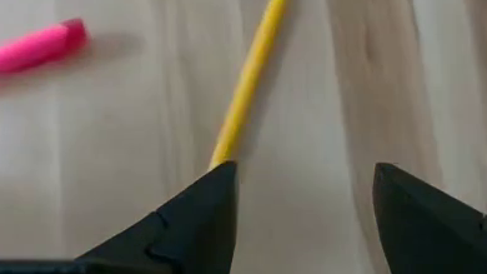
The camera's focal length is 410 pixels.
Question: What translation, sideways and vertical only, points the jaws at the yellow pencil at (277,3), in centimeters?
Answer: left 1.0 and up 3.8

